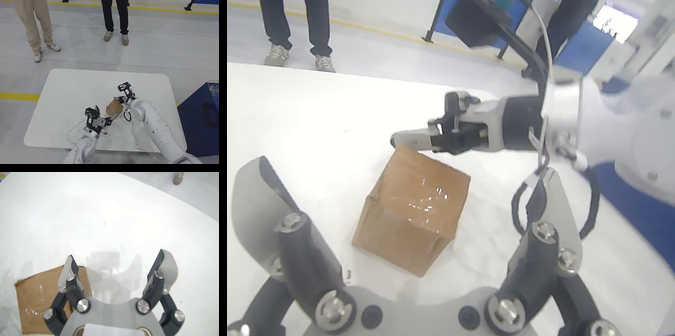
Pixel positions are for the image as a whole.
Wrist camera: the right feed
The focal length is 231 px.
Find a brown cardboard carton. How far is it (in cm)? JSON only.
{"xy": [413, 212], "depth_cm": 17.9}
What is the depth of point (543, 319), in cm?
24.0
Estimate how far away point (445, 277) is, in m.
0.24
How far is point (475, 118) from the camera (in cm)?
22.2
